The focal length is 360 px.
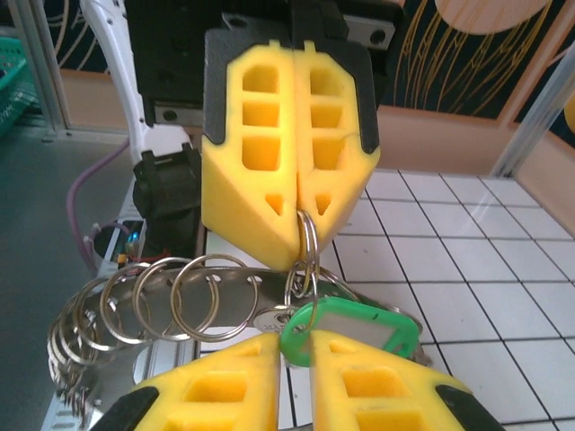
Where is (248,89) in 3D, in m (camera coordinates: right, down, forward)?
(-0.012, -0.039, 0.105)

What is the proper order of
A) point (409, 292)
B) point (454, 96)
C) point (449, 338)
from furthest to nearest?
point (454, 96) > point (409, 292) > point (449, 338)

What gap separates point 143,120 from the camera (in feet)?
1.319

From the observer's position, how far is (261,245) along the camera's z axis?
0.322 ft

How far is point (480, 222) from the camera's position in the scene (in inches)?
26.73

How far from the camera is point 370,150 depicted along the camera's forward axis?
10.4cm

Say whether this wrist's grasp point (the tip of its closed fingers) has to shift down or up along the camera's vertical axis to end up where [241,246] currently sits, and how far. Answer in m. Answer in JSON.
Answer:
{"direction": "up", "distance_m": 0.026}

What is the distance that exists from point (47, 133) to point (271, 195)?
2.457ft

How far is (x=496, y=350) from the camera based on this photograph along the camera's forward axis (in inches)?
18.24

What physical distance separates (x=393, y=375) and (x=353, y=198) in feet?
0.161

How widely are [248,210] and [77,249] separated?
47.5 cm

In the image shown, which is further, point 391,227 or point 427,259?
point 391,227

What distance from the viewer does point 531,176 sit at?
2.743ft

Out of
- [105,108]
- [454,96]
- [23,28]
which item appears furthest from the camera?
[454,96]

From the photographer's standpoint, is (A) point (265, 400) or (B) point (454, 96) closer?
(A) point (265, 400)

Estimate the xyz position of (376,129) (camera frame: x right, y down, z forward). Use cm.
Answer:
(2.7, -2.7, 10.7)

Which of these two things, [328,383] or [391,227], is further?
[391,227]

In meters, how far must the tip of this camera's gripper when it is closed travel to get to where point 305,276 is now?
0.020

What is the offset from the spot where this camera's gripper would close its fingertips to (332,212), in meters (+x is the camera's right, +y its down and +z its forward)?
(0.010, -0.036, 0.002)

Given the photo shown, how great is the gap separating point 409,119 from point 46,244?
0.711 meters

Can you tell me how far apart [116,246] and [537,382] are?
0.577 m

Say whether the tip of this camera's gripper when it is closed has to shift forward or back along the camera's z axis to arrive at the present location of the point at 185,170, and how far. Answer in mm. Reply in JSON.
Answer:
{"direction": "forward", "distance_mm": 326}

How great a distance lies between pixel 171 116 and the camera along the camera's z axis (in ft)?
0.496

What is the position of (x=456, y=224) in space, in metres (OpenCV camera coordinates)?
(0.318, 0.009, 0.662)

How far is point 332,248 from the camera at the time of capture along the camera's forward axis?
0.560 metres

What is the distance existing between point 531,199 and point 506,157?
143mm

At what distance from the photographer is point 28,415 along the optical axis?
327mm
